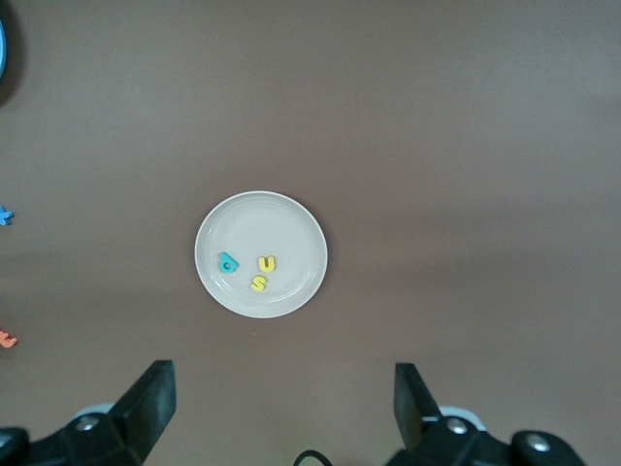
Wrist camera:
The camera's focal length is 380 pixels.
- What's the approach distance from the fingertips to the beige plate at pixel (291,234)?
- 41.5 cm
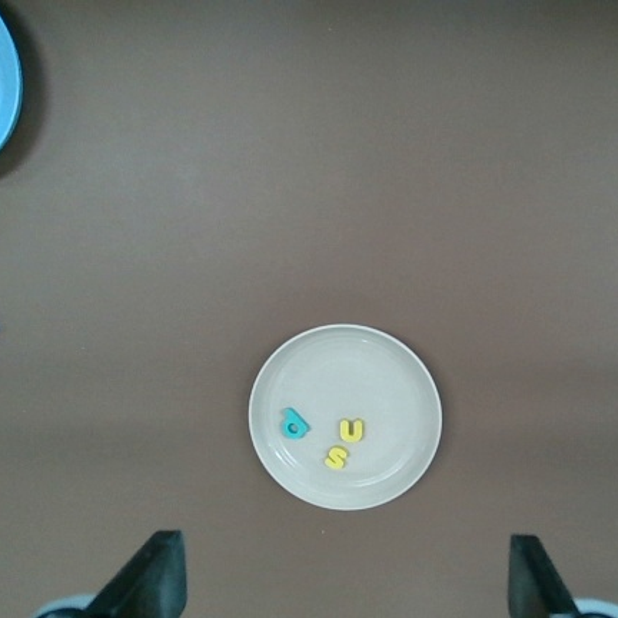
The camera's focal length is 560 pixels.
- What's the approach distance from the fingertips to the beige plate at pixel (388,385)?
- 41.5 cm
